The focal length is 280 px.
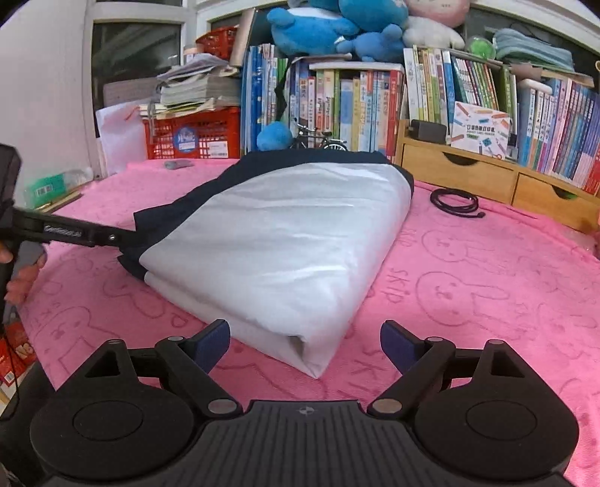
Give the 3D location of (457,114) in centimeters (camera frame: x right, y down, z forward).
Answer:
(29.2, -28.0, 42.5)

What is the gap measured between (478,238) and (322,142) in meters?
0.392

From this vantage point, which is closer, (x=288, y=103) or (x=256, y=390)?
(x=256, y=390)

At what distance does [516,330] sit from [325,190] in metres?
0.224

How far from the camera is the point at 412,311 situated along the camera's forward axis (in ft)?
0.698

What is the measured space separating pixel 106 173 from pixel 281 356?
791mm

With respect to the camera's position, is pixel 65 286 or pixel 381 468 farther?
pixel 65 286

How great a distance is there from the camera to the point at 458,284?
0.791 ft

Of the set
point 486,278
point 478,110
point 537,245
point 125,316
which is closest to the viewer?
point 125,316

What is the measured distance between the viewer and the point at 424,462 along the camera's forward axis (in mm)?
39

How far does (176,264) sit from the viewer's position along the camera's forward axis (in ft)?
0.644

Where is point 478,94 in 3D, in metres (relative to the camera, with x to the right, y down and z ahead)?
(0.364, -0.347, 0.427)

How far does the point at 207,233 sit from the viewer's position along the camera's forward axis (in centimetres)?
22.3

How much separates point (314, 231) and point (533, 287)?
0.830ft

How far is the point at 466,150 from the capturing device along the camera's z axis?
0.446 metres

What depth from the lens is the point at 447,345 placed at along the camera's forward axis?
3.36 inches

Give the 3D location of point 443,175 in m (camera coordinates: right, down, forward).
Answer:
(0.269, -0.164, 0.478)

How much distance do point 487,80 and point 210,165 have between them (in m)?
0.665

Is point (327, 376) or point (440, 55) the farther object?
point (440, 55)

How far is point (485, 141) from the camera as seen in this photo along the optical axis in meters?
0.420

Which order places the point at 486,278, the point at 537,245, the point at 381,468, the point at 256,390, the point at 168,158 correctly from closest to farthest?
the point at 381,468 → the point at 256,390 → the point at 486,278 → the point at 537,245 → the point at 168,158

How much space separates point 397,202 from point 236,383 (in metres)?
0.232

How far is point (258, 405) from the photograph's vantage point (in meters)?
0.058
